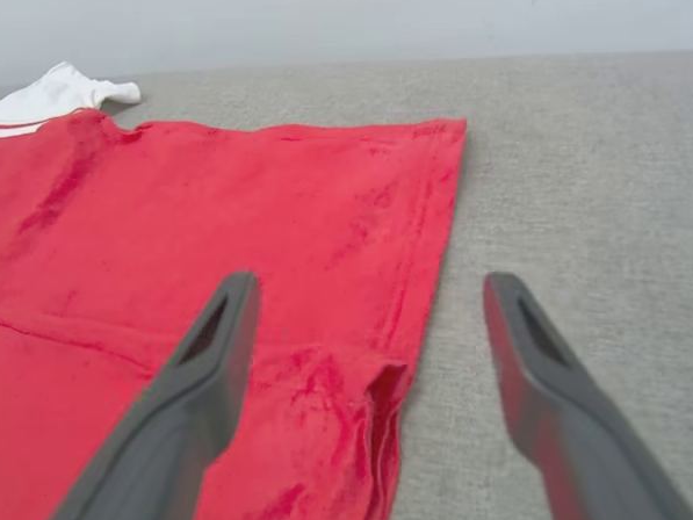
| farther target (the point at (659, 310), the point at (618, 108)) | The point at (618, 108). |
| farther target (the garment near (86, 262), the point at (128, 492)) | The garment near (86, 262). |
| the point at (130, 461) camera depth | 0.07m. |
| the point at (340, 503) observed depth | 0.18m. |
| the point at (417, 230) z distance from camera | 0.25m. |
